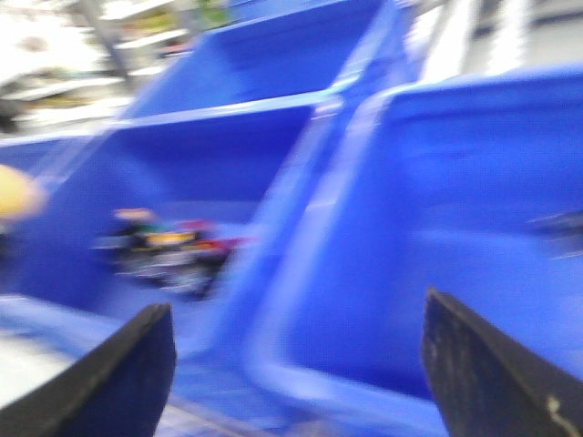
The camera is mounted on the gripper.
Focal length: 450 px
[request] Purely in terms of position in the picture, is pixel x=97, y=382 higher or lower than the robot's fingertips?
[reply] lower
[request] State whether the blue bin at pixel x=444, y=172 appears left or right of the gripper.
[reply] right
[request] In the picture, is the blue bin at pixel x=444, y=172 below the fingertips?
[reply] no
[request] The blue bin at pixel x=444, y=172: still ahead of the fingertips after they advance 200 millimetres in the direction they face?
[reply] yes
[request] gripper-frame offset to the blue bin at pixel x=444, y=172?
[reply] right 164 millimetres / down 65 millimetres / forward 378 millimetres
